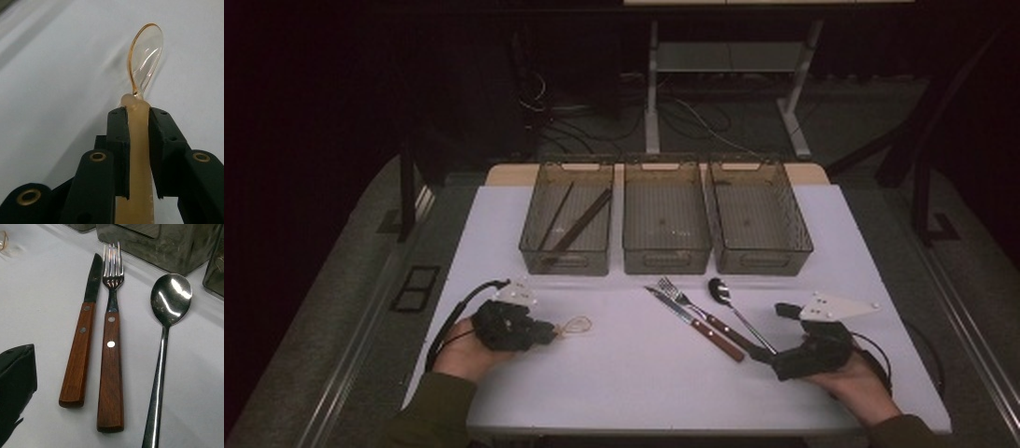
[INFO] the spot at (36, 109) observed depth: 13 centimetres
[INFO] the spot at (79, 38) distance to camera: 15 centimetres
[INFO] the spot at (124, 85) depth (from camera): 14 centimetres
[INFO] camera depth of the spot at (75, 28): 15 centimetres
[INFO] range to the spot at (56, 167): 12 centimetres
